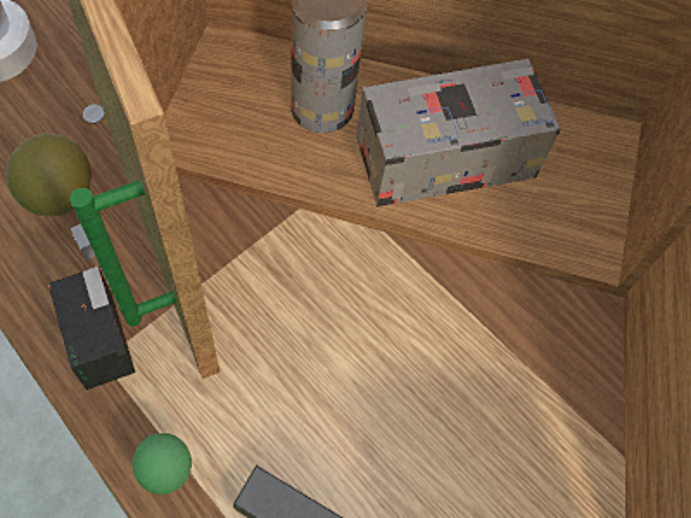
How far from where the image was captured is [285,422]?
59.1 centimetres

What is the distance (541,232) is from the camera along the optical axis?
2.152ft

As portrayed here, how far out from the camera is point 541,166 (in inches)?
26.02

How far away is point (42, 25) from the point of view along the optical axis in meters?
0.74

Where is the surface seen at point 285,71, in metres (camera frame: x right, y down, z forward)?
(-0.052, -0.164, 0.710)

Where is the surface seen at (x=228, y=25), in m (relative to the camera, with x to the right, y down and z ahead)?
(-0.105, -0.211, 0.726)

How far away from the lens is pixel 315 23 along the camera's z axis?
565mm

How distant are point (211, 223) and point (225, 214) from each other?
14mm

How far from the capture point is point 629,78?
2.183 feet

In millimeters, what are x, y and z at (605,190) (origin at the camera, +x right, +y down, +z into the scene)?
(202, -55, 676)

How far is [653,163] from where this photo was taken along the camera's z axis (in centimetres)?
63.6

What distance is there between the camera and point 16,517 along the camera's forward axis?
4.235ft

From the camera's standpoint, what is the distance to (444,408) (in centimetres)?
60.4
